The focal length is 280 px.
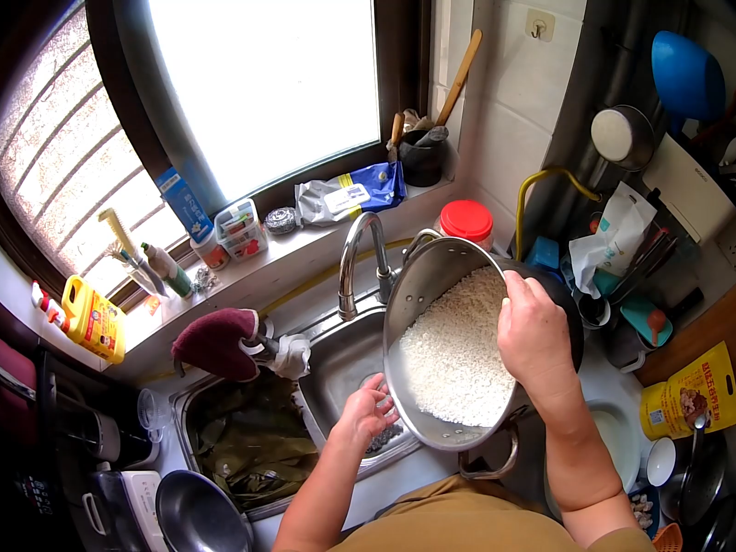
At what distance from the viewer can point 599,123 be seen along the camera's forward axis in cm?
28.2

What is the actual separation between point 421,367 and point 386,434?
25.9 centimetres

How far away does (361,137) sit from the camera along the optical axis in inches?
25.04

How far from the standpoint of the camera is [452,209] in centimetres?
57.7

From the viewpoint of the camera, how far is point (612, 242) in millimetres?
392

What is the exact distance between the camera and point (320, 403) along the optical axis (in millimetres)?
671

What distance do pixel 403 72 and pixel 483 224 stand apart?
424 mm

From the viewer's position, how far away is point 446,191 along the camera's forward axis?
0.705m

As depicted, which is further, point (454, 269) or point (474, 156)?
point (474, 156)

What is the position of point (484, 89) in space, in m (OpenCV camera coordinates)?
(0.228, -0.396, 0.462)

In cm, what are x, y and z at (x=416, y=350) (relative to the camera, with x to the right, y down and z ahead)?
(9.3, 14.4, 52.7)

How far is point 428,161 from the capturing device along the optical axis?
61.4 centimetres

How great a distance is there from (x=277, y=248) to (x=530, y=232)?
0.621 metres

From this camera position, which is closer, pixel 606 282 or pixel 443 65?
pixel 606 282

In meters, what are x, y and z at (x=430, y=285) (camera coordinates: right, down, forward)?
(0.119, 0.018, 0.537)

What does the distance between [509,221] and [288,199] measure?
52.5 centimetres

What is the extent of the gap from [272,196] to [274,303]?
9.88 inches

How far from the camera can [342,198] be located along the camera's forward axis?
627mm

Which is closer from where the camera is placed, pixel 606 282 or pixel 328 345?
pixel 606 282

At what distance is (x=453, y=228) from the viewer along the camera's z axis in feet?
1.857

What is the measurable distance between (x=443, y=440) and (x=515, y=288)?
268 millimetres
